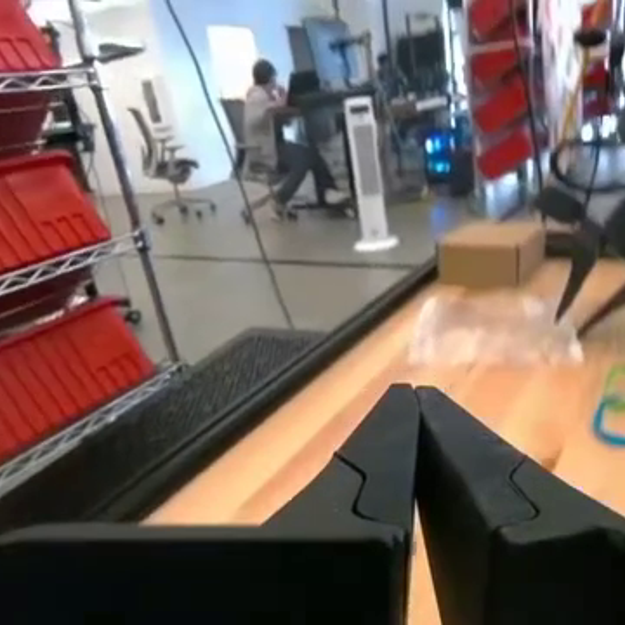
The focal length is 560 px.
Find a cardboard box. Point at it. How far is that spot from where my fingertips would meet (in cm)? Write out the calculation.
Where the fingertips would meet: pixel (417, 416), depth ≈ 11.0 cm
Cardboard box: pixel (490, 252), depth ≈ 66.0 cm
Forward = object depth - fingertip depth = 66.0 - 11.0 = 55.0 cm
Right of the fingertips ≈ 13.6 cm
Down from the fingertips ≈ -9.5 cm
Straight-line distance = √(forward² + right² + down²) = √(55.0² + 13.6² + (-9.5)²) = 57.4 cm
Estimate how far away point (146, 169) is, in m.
4.858
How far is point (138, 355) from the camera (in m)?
1.311
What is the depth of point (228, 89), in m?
4.459
